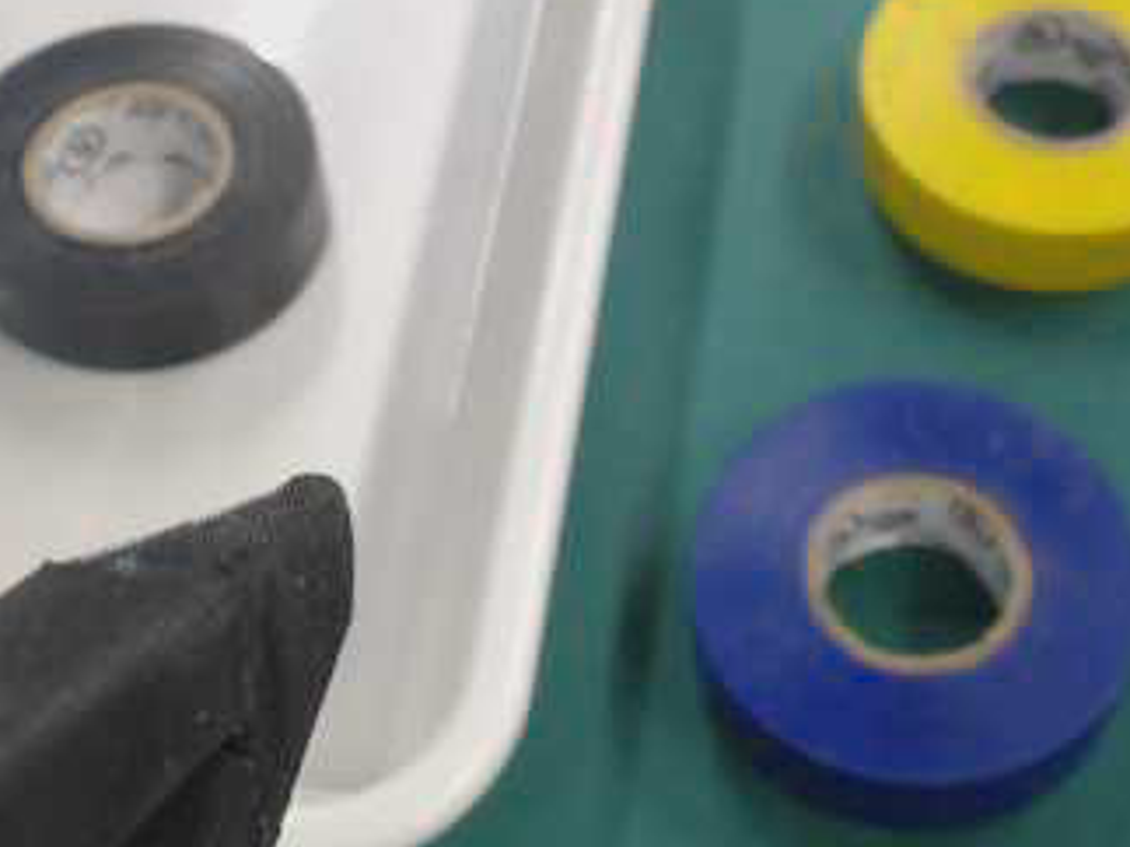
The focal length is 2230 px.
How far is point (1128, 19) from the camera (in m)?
0.425
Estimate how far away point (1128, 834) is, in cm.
35.7
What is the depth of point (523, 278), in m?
0.387
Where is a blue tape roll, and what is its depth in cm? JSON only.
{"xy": [904, 740], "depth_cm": 34.6}
